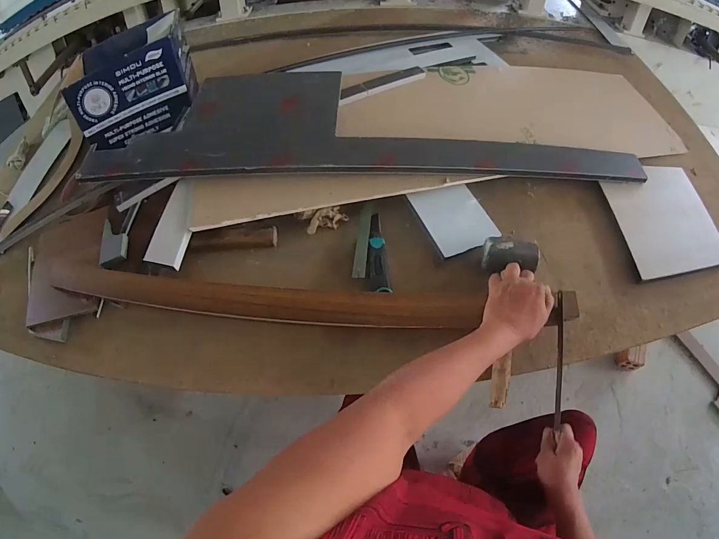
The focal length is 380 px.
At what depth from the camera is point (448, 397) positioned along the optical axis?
36.1cm

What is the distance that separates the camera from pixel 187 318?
0.526 metres

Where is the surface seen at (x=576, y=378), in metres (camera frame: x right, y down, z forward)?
(0.659, 0.371, 1.005)

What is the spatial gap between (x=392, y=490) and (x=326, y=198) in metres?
0.472

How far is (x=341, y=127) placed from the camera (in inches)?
25.75

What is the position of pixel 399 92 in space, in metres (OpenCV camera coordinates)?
(0.074, -0.369, 0.721)

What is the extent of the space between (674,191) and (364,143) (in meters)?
0.694

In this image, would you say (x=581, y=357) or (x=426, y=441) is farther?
(x=426, y=441)

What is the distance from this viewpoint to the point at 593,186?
633 mm

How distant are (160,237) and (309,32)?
0.776 meters

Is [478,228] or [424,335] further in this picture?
[478,228]

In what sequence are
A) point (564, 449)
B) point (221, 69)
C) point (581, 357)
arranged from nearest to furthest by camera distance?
point (564, 449), point (581, 357), point (221, 69)

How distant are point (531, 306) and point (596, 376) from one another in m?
0.835

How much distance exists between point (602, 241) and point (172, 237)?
764 mm

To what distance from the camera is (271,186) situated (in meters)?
0.617

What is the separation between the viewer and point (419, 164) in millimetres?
640

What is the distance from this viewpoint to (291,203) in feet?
1.995

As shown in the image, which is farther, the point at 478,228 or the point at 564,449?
the point at 478,228

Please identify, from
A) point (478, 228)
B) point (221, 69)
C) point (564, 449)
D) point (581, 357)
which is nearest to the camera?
point (564, 449)

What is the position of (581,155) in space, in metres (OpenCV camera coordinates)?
(0.463, -0.236, 0.661)

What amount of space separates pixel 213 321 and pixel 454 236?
0.400m

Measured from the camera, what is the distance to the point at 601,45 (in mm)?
967

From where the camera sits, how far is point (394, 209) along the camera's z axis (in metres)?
0.643
